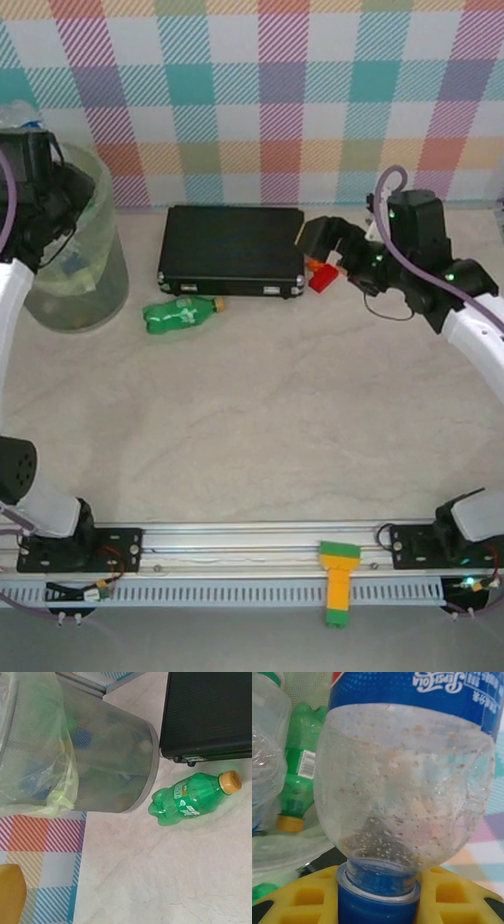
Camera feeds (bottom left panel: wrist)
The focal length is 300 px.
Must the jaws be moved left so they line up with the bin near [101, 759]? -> Yes
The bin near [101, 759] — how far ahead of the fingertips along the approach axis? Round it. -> Approximately 38 cm.
